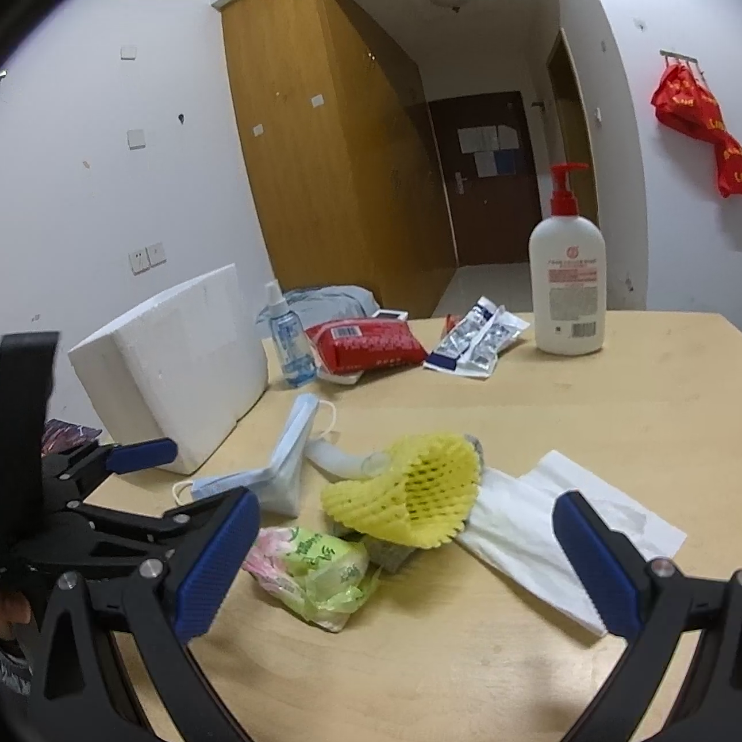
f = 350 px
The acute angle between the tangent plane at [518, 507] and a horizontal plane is 27 degrees.
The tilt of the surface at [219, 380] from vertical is 2 degrees.
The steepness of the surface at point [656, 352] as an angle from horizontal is 0 degrees.
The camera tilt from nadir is 64 degrees.
